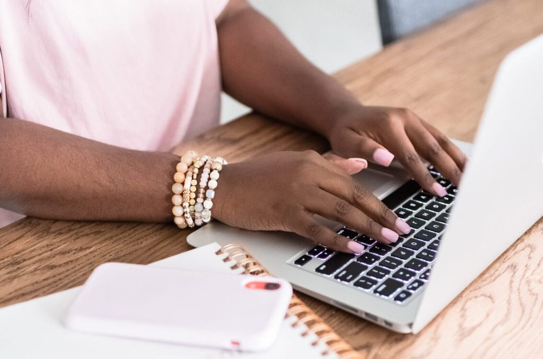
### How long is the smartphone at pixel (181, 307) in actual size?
15.4 centimetres

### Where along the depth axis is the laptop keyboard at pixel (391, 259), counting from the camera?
80.6 centimetres

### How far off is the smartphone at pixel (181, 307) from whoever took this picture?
71.4 centimetres

